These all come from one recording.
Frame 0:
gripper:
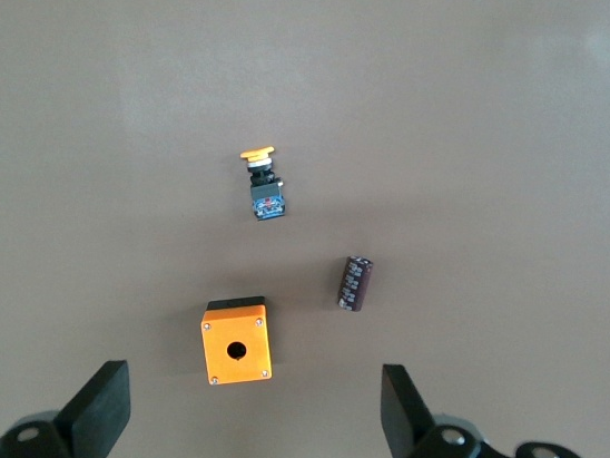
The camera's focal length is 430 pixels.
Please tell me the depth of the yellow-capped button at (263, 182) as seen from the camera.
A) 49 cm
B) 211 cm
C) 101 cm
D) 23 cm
A) 49 cm
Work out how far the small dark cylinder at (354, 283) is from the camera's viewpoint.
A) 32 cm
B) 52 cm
B) 52 cm
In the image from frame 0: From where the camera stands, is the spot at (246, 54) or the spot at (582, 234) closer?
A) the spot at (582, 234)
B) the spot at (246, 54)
B) the spot at (246, 54)
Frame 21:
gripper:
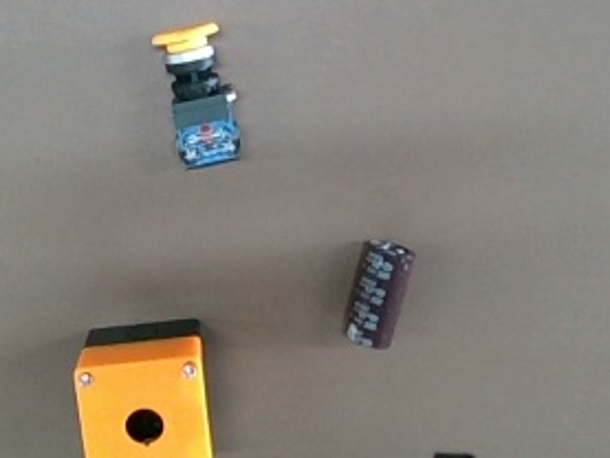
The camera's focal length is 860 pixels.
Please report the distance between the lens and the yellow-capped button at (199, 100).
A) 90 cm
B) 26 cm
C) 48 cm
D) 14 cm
C) 48 cm
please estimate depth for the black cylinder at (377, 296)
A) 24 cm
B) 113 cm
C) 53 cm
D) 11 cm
C) 53 cm
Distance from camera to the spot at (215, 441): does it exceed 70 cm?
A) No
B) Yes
A) No
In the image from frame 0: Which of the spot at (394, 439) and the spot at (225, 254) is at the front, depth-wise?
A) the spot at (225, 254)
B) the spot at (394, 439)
B) the spot at (394, 439)
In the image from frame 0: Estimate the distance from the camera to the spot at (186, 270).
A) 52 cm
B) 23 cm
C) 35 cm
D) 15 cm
A) 52 cm
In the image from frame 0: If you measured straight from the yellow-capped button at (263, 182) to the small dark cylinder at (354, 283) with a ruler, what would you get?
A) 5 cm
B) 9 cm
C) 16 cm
C) 16 cm
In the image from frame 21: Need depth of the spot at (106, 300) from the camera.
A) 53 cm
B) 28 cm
A) 53 cm
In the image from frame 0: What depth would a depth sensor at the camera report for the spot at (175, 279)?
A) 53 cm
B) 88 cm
A) 53 cm
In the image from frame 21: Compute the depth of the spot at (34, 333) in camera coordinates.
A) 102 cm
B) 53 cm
B) 53 cm
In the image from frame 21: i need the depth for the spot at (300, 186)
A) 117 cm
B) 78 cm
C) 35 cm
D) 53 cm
D) 53 cm
